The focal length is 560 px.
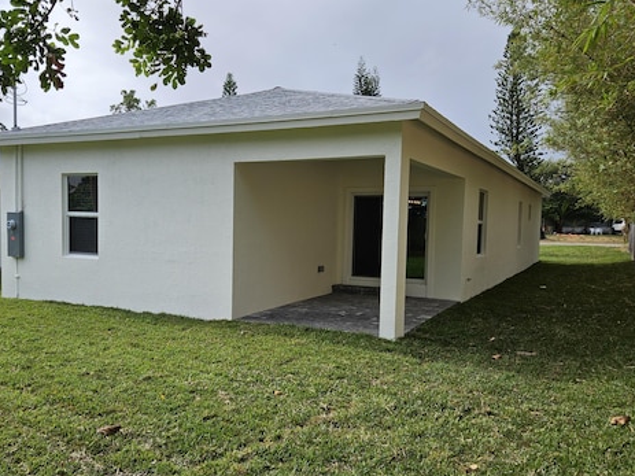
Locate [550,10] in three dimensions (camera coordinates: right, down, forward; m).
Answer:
(3.15, -3.08, 7.97)

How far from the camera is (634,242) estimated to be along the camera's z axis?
67.4 ft

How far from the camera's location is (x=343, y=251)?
36.7 ft

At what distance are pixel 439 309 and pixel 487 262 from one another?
3497 millimetres

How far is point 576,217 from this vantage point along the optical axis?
155ft

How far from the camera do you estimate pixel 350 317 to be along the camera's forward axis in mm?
8144

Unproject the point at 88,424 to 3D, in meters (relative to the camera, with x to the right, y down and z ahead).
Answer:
(-1.57, 1.28, 3.65)

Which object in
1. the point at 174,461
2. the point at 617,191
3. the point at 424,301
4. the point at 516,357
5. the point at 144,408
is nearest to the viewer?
the point at 174,461

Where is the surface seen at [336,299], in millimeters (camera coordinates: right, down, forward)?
(331, 1112, 9971)

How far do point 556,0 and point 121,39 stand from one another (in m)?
5.73

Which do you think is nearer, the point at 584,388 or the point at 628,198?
the point at 584,388

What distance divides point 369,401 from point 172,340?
9.14 feet

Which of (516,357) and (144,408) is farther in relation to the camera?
(516,357)

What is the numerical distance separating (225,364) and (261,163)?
3641 millimetres

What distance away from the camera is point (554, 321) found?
824 cm

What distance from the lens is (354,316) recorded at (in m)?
8.27

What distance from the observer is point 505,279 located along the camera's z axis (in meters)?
14.4

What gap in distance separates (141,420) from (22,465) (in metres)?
0.88

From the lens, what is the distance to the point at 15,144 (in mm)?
8792

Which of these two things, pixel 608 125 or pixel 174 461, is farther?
pixel 608 125

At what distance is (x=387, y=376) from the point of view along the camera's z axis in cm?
510

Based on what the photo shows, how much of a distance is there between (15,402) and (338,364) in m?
2.88

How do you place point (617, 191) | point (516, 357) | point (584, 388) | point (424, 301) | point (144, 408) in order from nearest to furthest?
point (144, 408) < point (584, 388) < point (516, 357) < point (424, 301) < point (617, 191)
